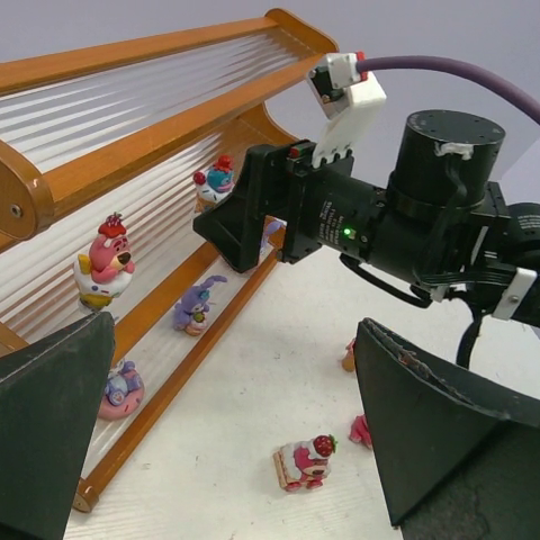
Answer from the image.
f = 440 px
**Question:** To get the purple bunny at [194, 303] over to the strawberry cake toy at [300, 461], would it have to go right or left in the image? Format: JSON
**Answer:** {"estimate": "right"}

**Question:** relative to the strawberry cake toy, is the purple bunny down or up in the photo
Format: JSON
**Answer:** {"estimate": "up"}

